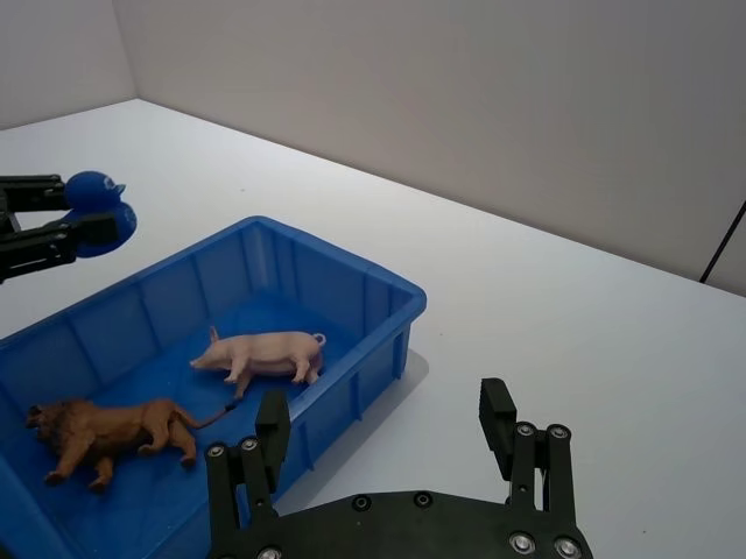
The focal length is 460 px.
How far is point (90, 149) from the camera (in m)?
0.68
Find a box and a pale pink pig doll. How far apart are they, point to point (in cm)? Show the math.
Box: at (120, 348), depth ≈ 32.7 cm
Pale pink pig doll: at (275, 354), depth ≈ 32.4 cm
Gap in the image plane ≈ 11.2 cm
Depth gap = 32.7 - 32.4 = 0.3 cm
Straight-line distance = √(gap in the image plane² + depth gap²) = √(11.2² + 0.3²) = 11.2 cm
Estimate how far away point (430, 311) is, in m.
0.40
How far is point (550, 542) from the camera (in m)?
0.10
